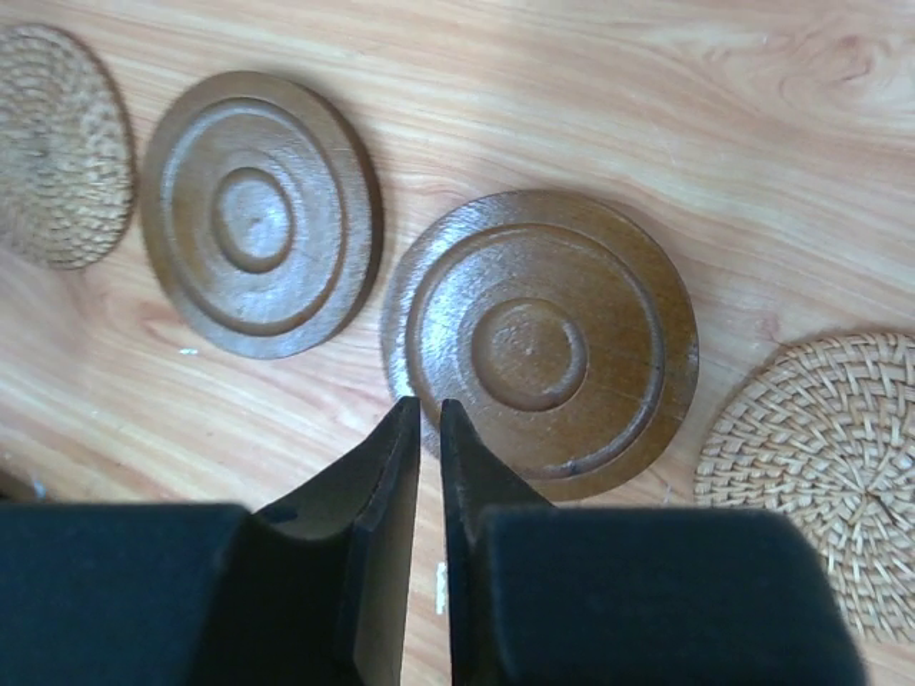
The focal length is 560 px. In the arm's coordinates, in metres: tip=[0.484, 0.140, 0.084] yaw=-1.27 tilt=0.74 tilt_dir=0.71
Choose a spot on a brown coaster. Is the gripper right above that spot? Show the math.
Brown coaster: pixel (535, 307)
Where the gripper would land: (486, 367)
Gap right in the picture ≈ 0.018 m
Gap up in the picture ≈ 0.023 m
Picture right, in the arm's axes = (cos(yaw), sin(yaw)) = (cos(-1.27), sin(-1.27)) = (0.296, -0.955)
Picture up, in the arm's axes = (-sin(yaw), cos(yaw)) = (0.955, 0.296)
Move = gap right · picture right + gap up · picture up = 0.018 · (0.296, -0.955) + 0.023 · (0.955, 0.296) = (0.027, -0.010) m
Target = tip + move = (0.484, 0.140) + (0.027, -0.010) = (0.511, 0.130) m
Distance to move = √(0.027² + (-0.010)²) = 0.029 m
Lined up (within 0.02 m)? 0.029 ≥ 0.02, so no
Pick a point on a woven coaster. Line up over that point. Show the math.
Woven coaster: pixel (65, 139)
Where the gripper would land: (486, 367)
Gap right in the picture ≈ -0.198 m
Gap up in the picture ≈ 0.089 m
Picture right, in the arm's axes = (cos(yaw), sin(yaw)) = (cos(-1.27), sin(-1.27)) = (0.296, -0.955)
Picture up, in the arm's axes = (-sin(yaw), cos(yaw)) = (0.955, 0.296)
Move = gap right · picture right + gap up · picture up = -0.198 · (0.296, -0.955) + 0.089 · (0.955, 0.296) = (0.026, 0.215) m
Target = tip + move = (0.484, 0.140) + (0.026, 0.215) = (0.510, 0.355) m
Distance to move = √(0.026² + 0.215²) = 0.217 m
Already lined up (within 0.02 m)? 0.217 ≥ 0.02, so no
